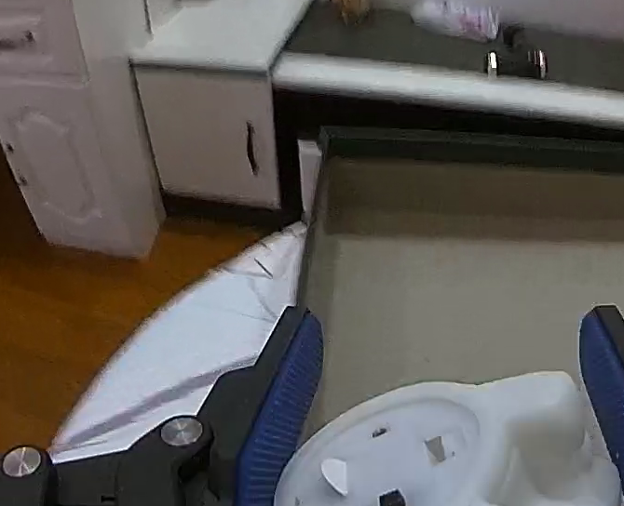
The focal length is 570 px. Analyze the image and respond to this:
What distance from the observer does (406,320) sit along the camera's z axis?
28.8cm

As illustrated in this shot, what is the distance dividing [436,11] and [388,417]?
1227 millimetres

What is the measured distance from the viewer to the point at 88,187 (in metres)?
1.145

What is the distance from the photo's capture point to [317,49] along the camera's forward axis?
3.591ft

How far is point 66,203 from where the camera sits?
47.17 inches

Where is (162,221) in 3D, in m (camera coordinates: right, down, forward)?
(-0.367, -0.067, 1.370)

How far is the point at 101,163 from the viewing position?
1.087m

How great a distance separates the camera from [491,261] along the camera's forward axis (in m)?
0.309

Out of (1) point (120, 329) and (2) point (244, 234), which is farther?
(2) point (244, 234)

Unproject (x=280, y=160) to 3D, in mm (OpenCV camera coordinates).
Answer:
(-66, -188, 1176)

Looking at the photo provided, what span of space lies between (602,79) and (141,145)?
0.978 metres

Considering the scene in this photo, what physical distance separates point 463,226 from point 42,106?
94.5 centimetres

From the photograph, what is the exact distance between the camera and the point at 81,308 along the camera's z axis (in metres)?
1.205

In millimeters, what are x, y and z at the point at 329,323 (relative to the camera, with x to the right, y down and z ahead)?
(8, 35, 289)

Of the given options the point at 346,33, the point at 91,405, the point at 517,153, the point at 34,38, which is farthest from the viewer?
the point at 346,33

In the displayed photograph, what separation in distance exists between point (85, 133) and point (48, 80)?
12.8cm

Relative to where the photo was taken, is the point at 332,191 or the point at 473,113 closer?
the point at 332,191

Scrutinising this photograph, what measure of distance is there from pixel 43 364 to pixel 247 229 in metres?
0.572

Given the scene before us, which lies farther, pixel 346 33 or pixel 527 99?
pixel 346 33

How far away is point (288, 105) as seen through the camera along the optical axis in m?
1.076

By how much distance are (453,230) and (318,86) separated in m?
0.757

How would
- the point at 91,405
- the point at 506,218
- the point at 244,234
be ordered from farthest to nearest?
the point at 244,234, the point at 506,218, the point at 91,405

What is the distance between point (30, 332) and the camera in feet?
3.812
